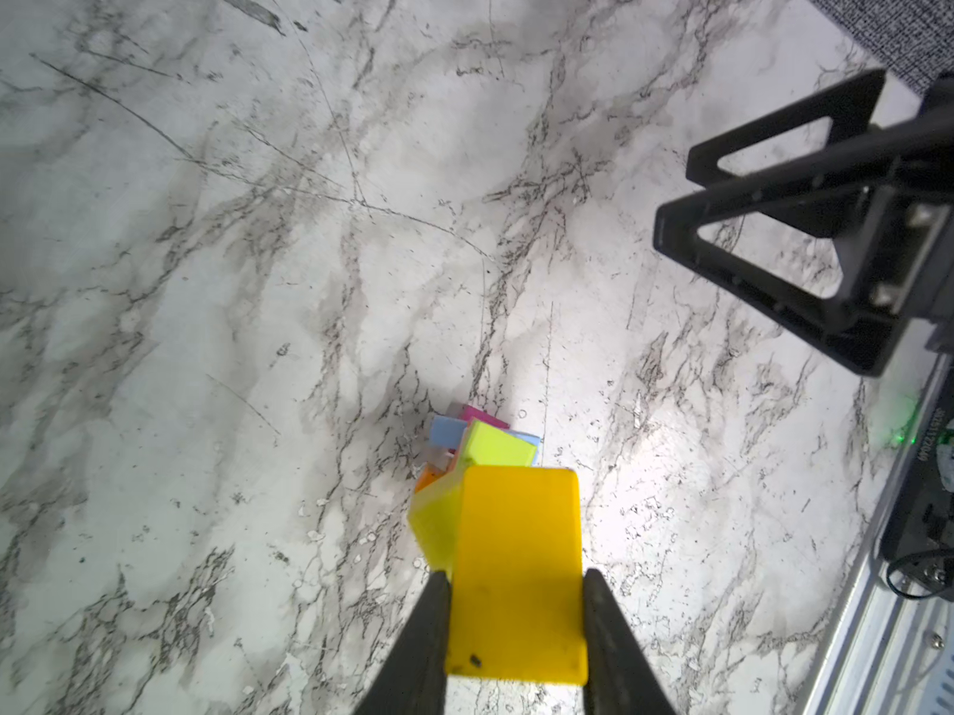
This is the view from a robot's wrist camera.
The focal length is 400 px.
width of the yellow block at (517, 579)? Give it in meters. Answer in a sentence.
I'd estimate 0.028 meters.
